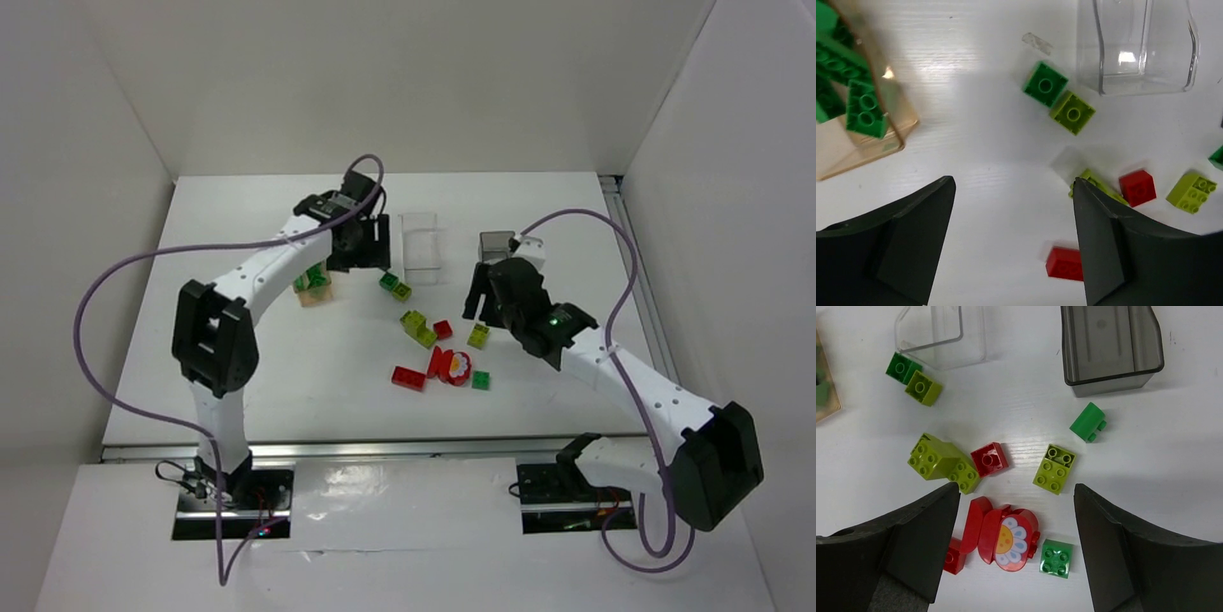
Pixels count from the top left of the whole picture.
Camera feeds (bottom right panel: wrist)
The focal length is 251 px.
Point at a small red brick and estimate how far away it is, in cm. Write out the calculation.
Position in the image: (989, 459)
Edges: (975, 465), (1003, 453)
Apparent size = sqrt((1003 - 975)**2 + (465 - 453)**2) = 30 px
Physical size ~ 3.6 cm
Distance from the camera = focal length * physical size / apparent size = 251 * 3.6 / 30 = 30.1 cm
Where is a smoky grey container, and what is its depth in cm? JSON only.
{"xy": [1111, 344], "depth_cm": 26.8}
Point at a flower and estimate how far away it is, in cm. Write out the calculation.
Position in the image: (1007, 539)
Edges: (1011, 517), (1011, 562)
Apparent size = 562 - 517 = 45 px
Physical size ~ 4.9 cm
Distance from the camera = focal length * physical size / apparent size = 251 * 4.9 / 45 = 27.3 cm
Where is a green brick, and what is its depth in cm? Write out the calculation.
Position in the image: (1057, 558)
Edges: (1052, 574), (1058, 541)
Apparent size = sqrt((1058 - 1052)**2 + (574 - 541)**2) = 34 px
Physical size ~ 3.5 cm
Distance from the camera = focal length * physical size / apparent size = 251 * 3.5 / 34 = 25.8 cm
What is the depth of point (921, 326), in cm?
33.1
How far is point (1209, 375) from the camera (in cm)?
24.6
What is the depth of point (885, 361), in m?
0.346
